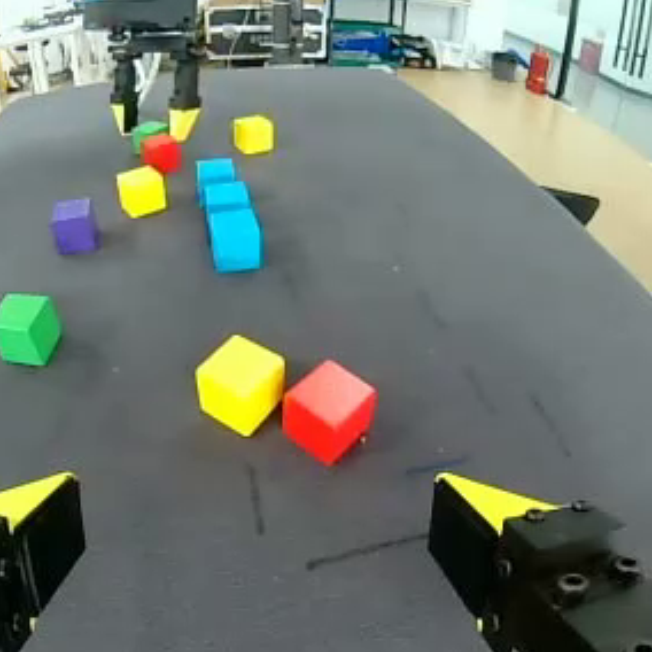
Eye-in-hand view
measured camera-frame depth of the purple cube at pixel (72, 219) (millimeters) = 328
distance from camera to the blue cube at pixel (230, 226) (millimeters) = 317
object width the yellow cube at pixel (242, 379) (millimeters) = 39
